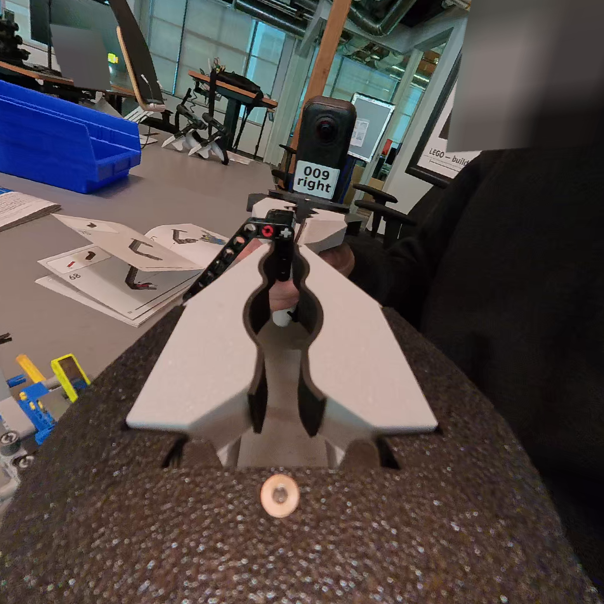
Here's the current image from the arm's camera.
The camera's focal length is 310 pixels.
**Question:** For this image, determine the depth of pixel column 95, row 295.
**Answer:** It's 26.2 cm away.

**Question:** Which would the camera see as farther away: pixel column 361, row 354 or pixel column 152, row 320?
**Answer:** Pixel column 152, row 320 is the more distant one.

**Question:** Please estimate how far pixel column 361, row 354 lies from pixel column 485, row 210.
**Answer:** Around 29.0 cm, point to point.

